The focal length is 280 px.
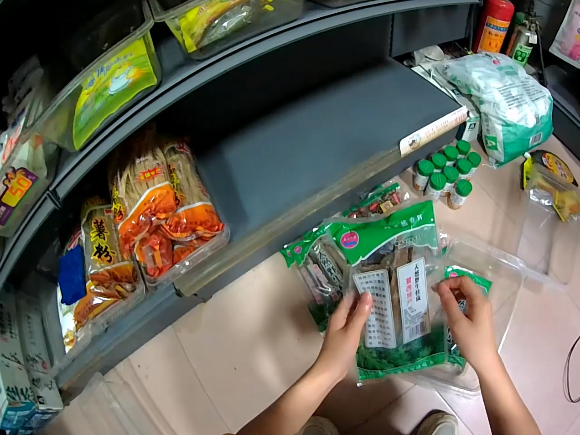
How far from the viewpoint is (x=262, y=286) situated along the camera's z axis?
701 mm

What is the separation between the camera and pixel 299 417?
278 millimetres

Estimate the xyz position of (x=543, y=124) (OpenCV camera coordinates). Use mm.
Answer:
(814, -330, 608)

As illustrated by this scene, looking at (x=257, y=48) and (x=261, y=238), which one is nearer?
(x=257, y=48)

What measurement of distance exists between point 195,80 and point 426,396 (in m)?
0.751

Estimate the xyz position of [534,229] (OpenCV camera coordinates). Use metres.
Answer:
(0.708, 0.030, 0.593)

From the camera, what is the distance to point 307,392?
287 millimetres

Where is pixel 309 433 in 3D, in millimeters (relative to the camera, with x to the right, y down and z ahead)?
(14, 448, 462)

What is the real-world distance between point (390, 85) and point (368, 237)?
1.978 ft

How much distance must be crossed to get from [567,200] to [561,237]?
5.77 inches

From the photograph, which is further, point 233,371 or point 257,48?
point 233,371

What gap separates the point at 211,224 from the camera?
19.26 inches

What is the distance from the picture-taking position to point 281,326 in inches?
26.01

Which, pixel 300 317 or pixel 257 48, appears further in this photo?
pixel 300 317

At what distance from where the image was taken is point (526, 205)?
2.081 ft

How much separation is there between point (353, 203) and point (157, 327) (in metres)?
0.645

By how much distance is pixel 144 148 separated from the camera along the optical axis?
0.443 metres

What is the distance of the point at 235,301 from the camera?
27.66 inches

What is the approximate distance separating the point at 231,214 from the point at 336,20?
456 mm

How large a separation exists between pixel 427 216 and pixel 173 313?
2.165 feet

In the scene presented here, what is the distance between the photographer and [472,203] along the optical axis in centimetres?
70.6
